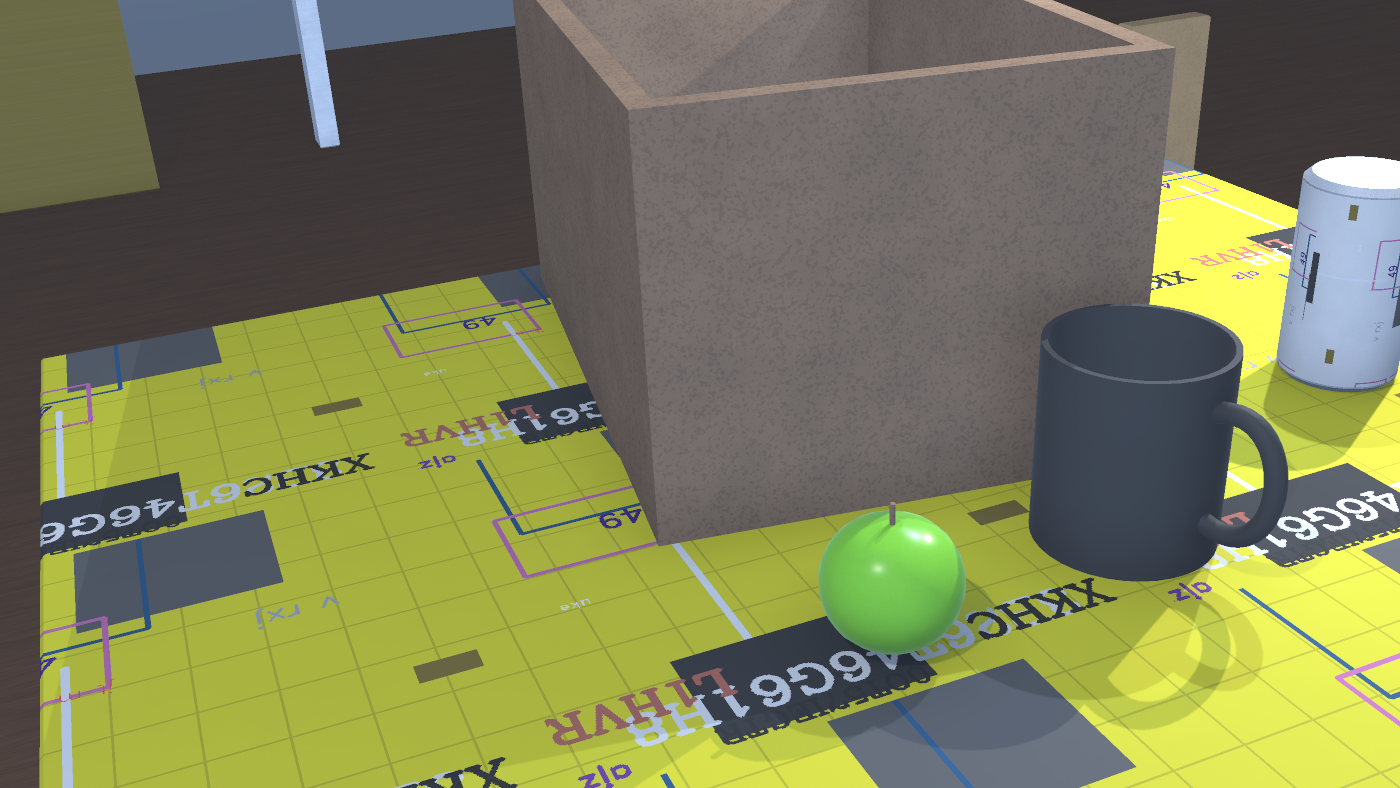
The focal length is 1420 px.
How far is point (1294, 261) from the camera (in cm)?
81.2
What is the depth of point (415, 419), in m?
0.840
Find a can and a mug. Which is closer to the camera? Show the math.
Can: at (1344, 277), depth ≈ 78.4 cm
Mug: at (1142, 442), depth ≈ 62.5 cm
Comparison: 62.5 < 78.4
Closer: mug
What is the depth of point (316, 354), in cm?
93.1
